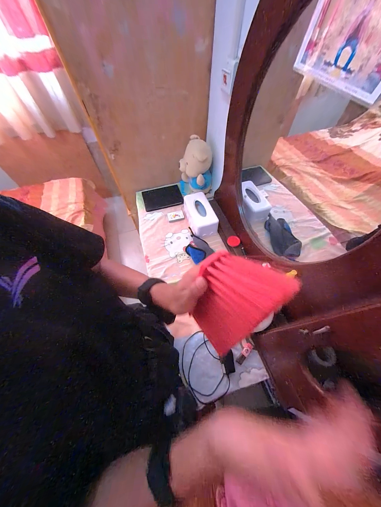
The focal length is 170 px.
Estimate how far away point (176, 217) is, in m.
0.981
